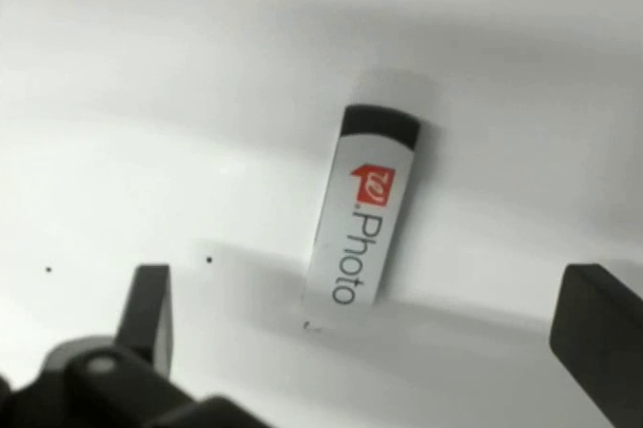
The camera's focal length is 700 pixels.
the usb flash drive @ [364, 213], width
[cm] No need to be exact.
2 cm
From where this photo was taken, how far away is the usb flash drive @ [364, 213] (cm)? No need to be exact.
18 cm
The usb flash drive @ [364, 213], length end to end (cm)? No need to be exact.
6 cm
